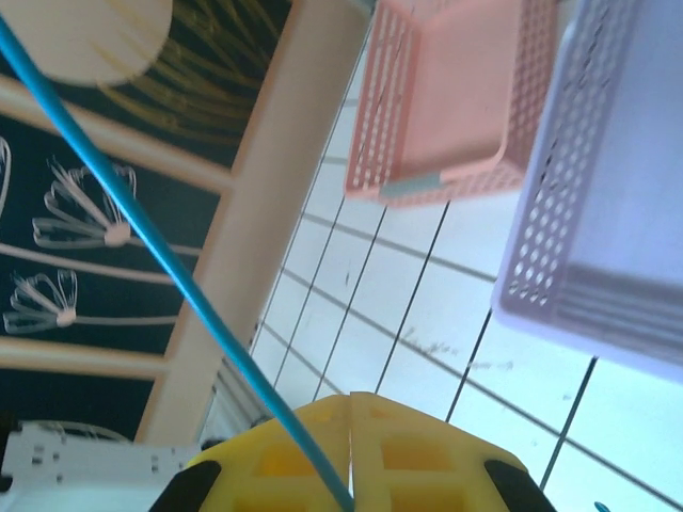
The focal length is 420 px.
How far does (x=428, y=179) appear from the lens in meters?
0.400

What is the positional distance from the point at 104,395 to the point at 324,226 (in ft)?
1.546

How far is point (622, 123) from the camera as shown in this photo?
353 millimetres

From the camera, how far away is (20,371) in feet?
2.071

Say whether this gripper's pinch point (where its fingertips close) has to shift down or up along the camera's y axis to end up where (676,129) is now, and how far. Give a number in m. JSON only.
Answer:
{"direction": "up", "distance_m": 0.135}

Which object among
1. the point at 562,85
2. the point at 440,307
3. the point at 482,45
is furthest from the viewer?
the point at 482,45

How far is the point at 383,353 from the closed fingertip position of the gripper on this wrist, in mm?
416

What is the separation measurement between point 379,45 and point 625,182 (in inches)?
13.74

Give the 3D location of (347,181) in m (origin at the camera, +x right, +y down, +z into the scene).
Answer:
(0.007, -0.093, 0.501)

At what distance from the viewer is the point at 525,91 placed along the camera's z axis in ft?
1.207

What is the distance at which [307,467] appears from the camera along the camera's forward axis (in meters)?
0.072

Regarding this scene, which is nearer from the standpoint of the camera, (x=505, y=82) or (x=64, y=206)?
(x=505, y=82)

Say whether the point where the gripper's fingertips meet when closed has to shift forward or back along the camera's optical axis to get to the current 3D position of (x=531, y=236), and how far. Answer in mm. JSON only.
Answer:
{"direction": "forward", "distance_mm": 231}

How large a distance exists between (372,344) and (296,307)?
7.33 inches

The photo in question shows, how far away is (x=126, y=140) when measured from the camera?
2.069 feet

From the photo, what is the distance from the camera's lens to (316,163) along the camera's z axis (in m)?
0.730

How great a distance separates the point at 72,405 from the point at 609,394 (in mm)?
755

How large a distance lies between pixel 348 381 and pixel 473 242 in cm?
23.4

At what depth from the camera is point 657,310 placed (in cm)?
30.2

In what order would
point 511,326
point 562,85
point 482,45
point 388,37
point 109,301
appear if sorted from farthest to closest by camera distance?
point 109,301 > point 388,37 > point 482,45 > point 562,85 > point 511,326

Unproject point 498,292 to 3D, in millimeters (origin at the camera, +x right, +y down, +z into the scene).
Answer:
(118, 24, 314)

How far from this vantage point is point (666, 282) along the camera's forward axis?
30.2 cm

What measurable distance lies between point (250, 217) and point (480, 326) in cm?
48.8

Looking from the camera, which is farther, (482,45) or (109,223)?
(109,223)

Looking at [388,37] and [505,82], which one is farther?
[388,37]

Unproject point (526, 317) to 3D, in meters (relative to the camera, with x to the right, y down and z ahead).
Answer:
(0.130, 0.040, 0.295)

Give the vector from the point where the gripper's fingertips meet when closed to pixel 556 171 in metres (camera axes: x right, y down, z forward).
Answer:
(0.169, -0.105, 0.239)
